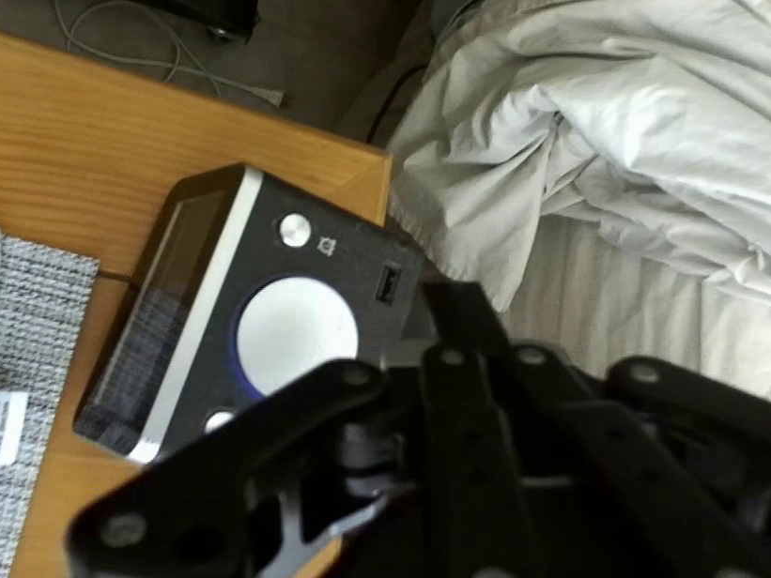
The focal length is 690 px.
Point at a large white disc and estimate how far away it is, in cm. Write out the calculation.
Position in the image: (298, 330)
Endpoints: (236, 353), (348, 305)
Size in pixels = sqrt((348 - 236)^2 + (353 - 305)^2) = 122 px
Actual size ≈ 3.8 cm
Depth = focal length * actual size / size in pixels = 690 * 3.8 / 122 = 21.5 cm
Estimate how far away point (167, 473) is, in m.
0.096
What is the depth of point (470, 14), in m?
0.578
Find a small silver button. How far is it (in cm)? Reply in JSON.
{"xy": [293, 231], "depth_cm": 21.8}
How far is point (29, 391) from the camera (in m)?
0.242
